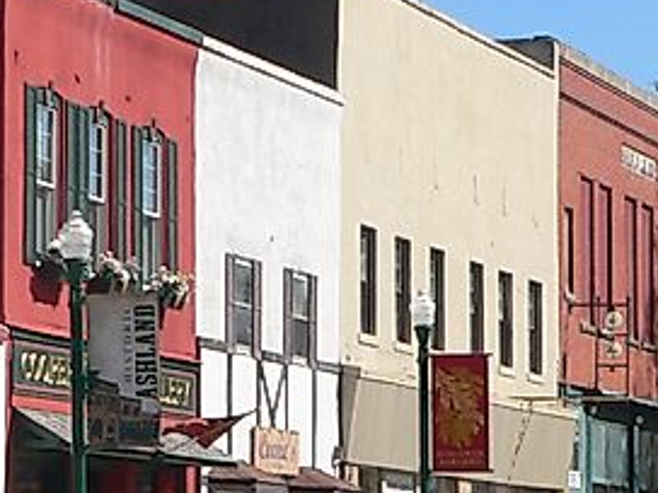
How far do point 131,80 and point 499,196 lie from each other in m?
13.8

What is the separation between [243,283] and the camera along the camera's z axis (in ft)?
133

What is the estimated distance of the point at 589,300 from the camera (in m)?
54.9

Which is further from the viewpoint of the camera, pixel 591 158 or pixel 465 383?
pixel 591 158

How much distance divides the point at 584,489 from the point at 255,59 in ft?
53.4

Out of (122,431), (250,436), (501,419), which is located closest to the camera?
(122,431)

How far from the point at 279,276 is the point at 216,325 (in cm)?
227

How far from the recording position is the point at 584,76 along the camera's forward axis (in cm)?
5474

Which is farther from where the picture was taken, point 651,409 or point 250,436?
point 651,409

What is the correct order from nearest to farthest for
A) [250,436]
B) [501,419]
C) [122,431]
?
[122,431] < [250,436] < [501,419]

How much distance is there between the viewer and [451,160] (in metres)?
47.9

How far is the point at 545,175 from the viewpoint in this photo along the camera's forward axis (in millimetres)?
52307

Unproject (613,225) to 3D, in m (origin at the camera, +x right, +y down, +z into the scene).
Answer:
(5.16, -0.37, 56.37)

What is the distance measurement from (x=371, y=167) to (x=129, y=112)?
8062 millimetres

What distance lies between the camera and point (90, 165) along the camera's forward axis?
36.0 m

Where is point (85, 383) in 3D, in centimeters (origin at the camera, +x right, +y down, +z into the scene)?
(-236, 133, 3021)

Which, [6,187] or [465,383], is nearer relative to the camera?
[6,187]

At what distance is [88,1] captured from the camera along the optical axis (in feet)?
119

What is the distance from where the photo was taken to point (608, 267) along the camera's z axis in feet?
184

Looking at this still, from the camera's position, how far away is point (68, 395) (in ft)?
116

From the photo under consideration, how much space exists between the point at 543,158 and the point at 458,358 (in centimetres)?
973

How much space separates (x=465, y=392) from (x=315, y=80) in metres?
4.84

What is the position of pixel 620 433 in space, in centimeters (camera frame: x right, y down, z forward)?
(540, 347, 5749)
